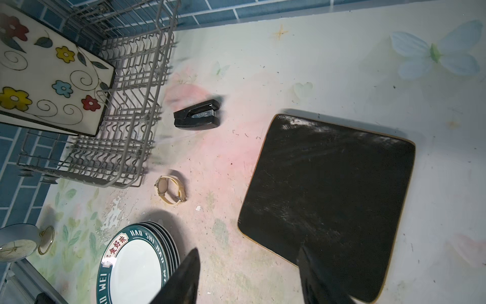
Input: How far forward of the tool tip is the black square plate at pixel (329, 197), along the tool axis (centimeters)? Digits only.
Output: 13.7
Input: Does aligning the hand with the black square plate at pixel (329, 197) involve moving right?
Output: Yep
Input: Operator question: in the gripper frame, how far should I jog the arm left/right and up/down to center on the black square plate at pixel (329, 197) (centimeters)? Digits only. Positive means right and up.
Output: [12.1, -7.2]
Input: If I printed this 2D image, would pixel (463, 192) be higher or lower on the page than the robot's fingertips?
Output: Higher
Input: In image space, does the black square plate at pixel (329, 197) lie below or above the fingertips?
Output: Above
